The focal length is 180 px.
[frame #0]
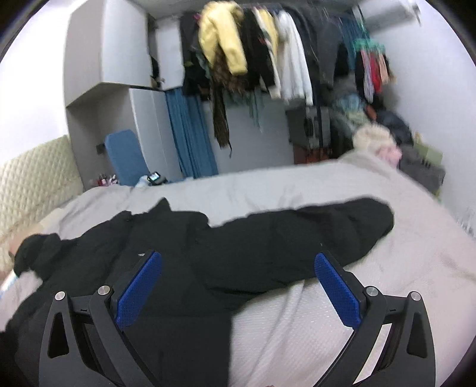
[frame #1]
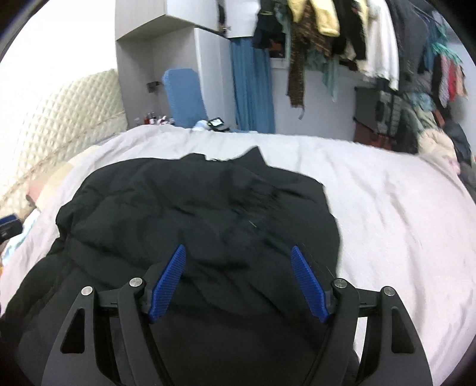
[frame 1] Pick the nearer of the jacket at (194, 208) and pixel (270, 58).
The jacket at (194, 208)
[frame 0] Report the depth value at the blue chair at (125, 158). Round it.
1.09 metres
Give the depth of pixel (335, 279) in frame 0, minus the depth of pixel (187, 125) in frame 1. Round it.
-0.96 metres
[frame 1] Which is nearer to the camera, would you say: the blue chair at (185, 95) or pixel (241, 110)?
The blue chair at (185, 95)
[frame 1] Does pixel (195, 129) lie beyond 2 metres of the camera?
No
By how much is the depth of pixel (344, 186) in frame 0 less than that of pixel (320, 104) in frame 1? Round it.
1.11 metres
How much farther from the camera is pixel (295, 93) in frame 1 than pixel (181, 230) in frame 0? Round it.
0.64 metres
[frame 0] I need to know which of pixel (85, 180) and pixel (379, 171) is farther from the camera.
Pixel (85, 180)
